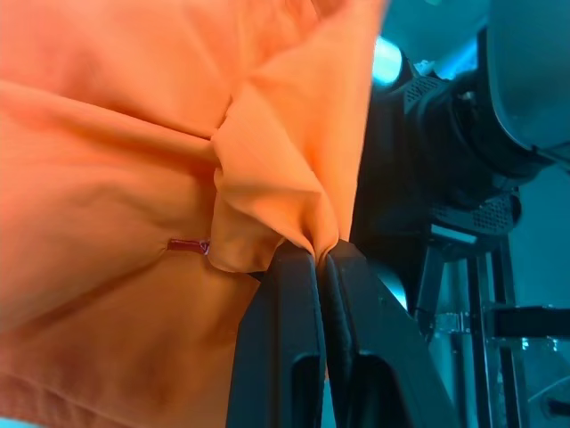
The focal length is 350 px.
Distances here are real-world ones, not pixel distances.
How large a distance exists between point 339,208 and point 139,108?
0.056 metres

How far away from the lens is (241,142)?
0.285ft

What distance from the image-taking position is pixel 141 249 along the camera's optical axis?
91 mm

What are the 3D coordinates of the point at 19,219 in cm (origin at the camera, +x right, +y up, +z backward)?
(-5.8, -0.1, -7.8)

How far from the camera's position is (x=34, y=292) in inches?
3.14

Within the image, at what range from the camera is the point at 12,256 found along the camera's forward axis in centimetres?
7.8

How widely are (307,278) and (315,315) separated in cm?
1.0

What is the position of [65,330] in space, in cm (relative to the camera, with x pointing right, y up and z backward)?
(-5.4, -2.8, -8.7)

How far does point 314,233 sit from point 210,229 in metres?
0.034

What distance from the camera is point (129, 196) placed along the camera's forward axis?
0.087 meters

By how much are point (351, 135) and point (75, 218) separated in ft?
0.236

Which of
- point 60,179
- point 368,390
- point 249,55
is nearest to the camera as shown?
point 368,390

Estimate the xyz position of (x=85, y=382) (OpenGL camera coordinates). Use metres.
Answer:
(-0.051, -0.042, -0.090)

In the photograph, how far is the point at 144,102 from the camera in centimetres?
8.9

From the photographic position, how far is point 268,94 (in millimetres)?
95

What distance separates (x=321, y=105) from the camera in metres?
0.096

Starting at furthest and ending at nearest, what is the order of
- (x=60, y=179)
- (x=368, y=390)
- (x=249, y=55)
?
1. (x=249, y=55)
2. (x=60, y=179)
3. (x=368, y=390)

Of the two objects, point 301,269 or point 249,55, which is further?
point 249,55

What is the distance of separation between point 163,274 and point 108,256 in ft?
0.053

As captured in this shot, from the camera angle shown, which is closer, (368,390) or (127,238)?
(368,390)

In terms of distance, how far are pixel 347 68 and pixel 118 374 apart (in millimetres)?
105

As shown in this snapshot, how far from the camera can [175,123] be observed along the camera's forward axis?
0.092m
